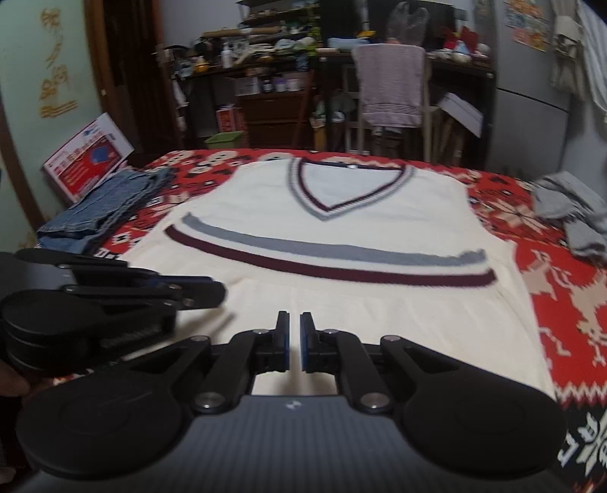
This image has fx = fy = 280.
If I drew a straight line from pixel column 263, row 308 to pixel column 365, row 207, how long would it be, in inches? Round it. 7 inches
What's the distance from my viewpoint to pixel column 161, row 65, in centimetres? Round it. 158 centimetres
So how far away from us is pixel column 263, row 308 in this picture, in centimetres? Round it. 22 centimetres
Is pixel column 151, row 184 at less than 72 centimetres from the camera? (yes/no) yes
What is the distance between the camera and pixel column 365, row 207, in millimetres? 335 millimetres
